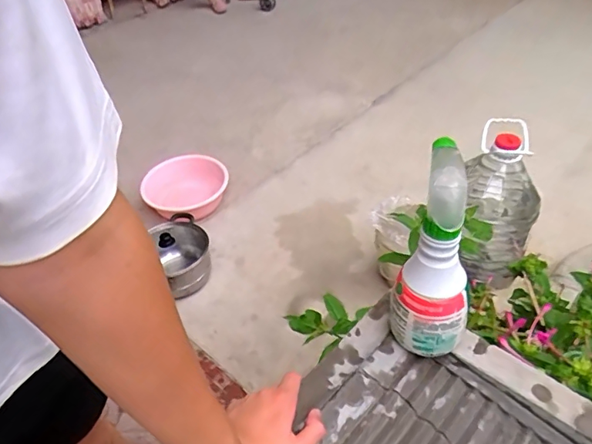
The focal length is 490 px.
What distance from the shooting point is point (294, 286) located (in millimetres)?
1721

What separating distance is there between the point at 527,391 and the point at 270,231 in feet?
5.047

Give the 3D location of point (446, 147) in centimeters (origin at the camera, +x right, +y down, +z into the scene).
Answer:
(13.6, -6.7, 44.0)

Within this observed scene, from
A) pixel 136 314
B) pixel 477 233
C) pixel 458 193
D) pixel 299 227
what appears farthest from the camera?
pixel 299 227

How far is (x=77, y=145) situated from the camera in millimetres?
260

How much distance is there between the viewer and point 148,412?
0.337 m

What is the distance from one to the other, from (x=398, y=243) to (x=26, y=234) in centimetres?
129.0

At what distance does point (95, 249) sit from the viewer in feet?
0.911

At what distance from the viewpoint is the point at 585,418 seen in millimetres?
468

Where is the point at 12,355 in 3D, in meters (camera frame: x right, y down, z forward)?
(-0.309, 0.146, 0.534)

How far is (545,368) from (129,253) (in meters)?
0.459

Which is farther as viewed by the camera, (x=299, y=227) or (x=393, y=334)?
(x=299, y=227)

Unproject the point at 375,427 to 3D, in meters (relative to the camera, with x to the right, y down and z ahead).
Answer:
(0.079, 0.204, 0.485)

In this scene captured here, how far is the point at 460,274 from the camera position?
48.2 cm

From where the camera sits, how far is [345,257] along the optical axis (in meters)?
1.843

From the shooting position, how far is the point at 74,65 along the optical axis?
0.279 metres

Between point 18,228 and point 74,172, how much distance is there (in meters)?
0.039

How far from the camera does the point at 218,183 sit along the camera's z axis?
2087 mm

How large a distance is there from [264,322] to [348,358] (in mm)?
1151

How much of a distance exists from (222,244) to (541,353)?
1.440 m

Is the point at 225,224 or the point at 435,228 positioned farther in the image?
the point at 225,224

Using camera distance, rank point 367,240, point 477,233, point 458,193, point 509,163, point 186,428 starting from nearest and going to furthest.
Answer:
point 186,428 < point 458,193 < point 477,233 < point 509,163 < point 367,240

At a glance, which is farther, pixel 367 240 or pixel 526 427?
pixel 367 240
